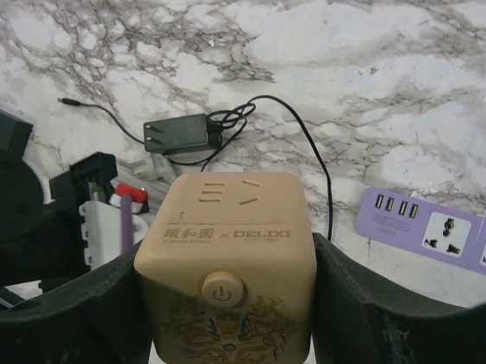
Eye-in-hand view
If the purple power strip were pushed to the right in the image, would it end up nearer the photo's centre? no
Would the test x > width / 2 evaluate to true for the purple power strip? yes
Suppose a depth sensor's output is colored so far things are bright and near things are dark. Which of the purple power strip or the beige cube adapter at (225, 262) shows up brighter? the purple power strip
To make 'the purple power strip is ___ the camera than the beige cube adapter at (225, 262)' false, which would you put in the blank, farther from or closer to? closer to
